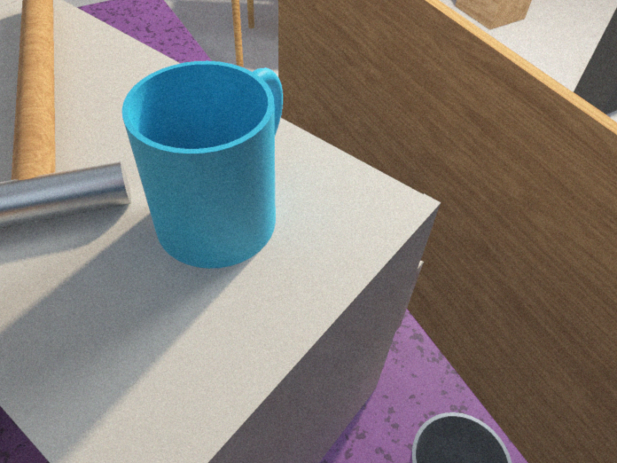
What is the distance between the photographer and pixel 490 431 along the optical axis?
43.9cm

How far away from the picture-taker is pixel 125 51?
0.438 meters

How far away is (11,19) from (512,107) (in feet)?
2.122

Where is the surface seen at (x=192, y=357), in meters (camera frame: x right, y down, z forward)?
(-0.059, 0.064, 0.261)

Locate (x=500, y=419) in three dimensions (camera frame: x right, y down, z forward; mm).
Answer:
(404, 396, 1101)

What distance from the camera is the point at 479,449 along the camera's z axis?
1.507ft

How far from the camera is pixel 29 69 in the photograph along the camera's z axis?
37.3 centimetres

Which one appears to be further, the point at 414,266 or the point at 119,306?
the point at 414,266

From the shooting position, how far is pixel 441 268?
1.094 m

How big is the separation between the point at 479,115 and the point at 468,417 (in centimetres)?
53.9

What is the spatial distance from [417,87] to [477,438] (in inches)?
26.20

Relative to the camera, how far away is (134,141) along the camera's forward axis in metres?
0.241

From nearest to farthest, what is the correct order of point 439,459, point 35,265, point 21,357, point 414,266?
point 21,357 → point 35,265 → point 414,266 → point 439,459

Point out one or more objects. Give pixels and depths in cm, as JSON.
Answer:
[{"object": "mug", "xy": [211, 184], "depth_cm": 24.7}, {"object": "hammer", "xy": [33, 148], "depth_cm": 32.0}]

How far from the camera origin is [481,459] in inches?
18.10

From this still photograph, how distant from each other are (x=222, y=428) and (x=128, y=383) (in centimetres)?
5.2

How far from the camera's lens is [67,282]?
28.7cm

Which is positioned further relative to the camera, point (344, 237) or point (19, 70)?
point (19, 70)
